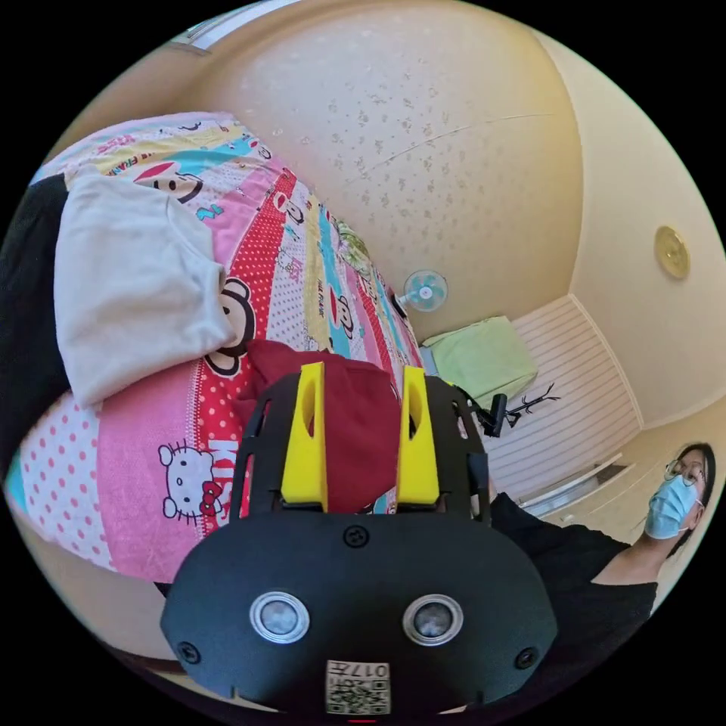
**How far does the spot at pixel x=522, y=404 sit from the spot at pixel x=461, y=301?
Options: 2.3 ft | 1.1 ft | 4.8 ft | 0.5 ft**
4.8 ft

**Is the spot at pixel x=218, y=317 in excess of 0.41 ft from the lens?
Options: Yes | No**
Yes

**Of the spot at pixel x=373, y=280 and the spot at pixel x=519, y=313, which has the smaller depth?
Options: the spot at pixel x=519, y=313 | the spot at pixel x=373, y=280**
the spot at pixel x=373, y=280

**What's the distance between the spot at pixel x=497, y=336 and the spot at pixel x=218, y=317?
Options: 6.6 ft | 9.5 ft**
9.5 ft

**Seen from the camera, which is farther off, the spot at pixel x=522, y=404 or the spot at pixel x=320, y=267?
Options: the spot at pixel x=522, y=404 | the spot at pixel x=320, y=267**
the spot at pixel x=522, y=404

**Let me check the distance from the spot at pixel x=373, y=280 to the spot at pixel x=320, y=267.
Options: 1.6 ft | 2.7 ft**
2.7 ft

